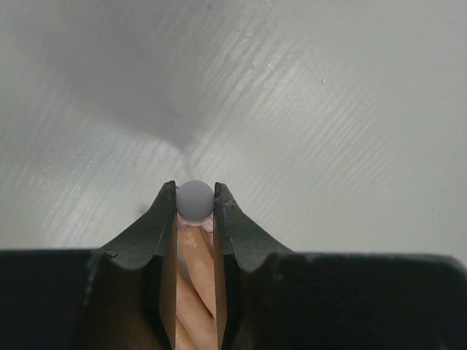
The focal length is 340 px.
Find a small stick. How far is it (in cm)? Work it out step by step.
Position in the image: (195, 199)
Edges: (195, 180), (195, 224)
Size in the image = 224 - 180 = 44 px
Actual size ≈ 1.8 cm
Depth = focal length × actual size / size in the image = 340 × 1.8 / 44 = 13.9 cm
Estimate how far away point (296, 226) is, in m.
0.206
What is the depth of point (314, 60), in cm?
15.7
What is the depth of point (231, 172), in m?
0.182
